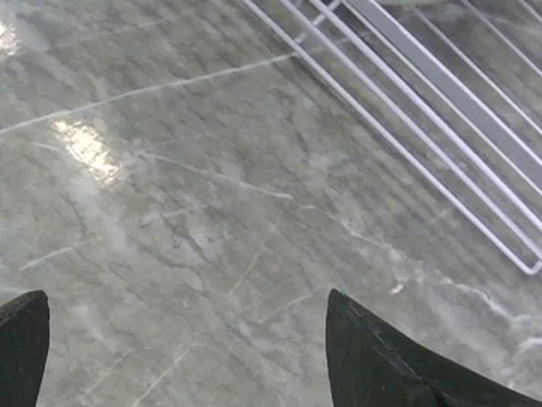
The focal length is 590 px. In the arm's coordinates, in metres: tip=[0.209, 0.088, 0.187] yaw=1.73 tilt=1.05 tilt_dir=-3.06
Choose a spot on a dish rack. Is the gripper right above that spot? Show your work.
Dish rack: pixel (521, 90)
Where the gripper would land: (155, 321)
Error right in the image ≈ 0.236 m
Error up in the image ≈ 0.149 m
Image right, in the arm's axes = (cos(yaw), sin(yaw)) = (cos(1.73), sin(1.73)) = (-0.159, 0.987)
Image up, in the arm's axes = (-sin(yaw), cos(yaw)) = (-0.987, -0.159)
Move = error right × image right + error up × image up = 0.236 × (-0.159, 0.987) + 0.149 × (-0.987, -0.159) = (-0.185, 0.209) m
Target = tip + move = (0.209, 0.088) + (-0.185, 0.209) = (0.024, 0.297) m
Length of the move = √((-0.185)² + 0.209²) = 0.279 m
Lined up (within 0.02 m)? 0.279 ≥ 0.02, so no
